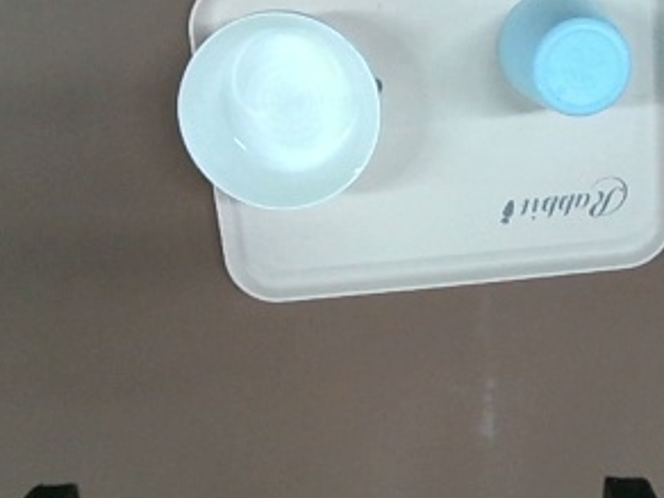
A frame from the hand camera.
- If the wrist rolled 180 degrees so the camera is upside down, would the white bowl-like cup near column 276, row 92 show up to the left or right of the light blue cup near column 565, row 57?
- Right
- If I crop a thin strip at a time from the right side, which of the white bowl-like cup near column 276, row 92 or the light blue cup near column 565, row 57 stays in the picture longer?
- The white bowl-like cup
